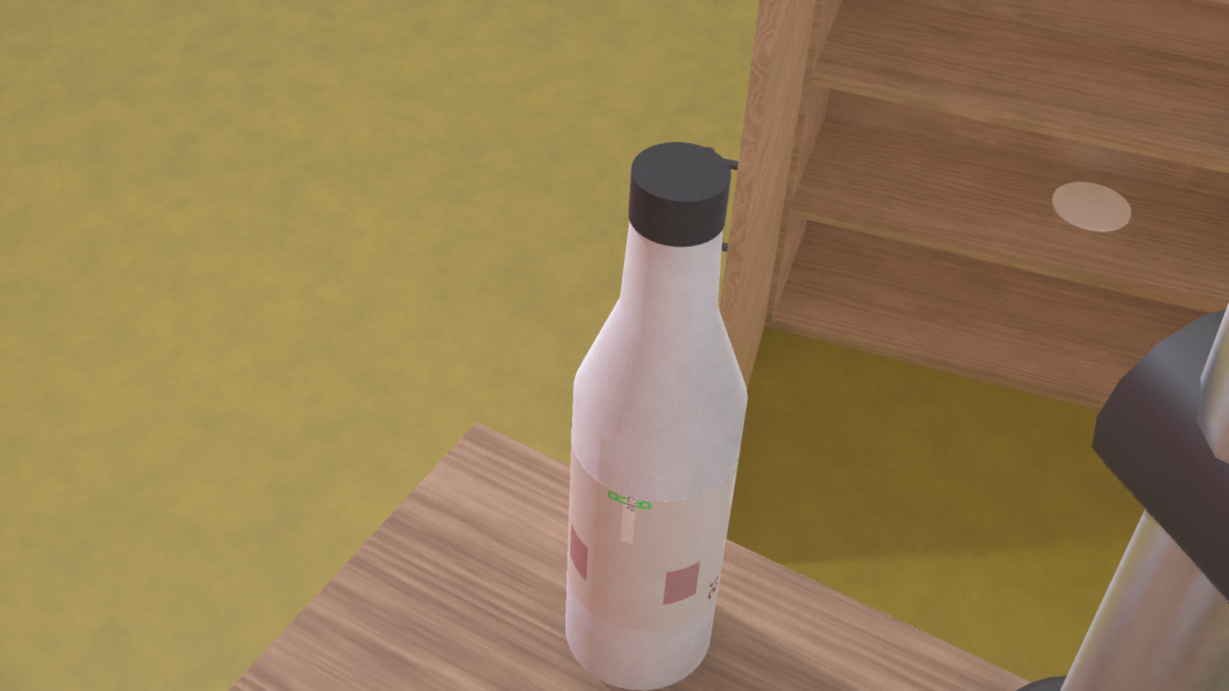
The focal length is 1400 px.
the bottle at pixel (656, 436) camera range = 46 cm.
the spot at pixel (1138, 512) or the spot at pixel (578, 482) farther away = The spot at pixel (1138, 512).
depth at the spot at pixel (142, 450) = 162 cm.
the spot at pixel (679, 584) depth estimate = 51 cm.
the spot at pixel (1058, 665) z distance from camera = 146 cm.
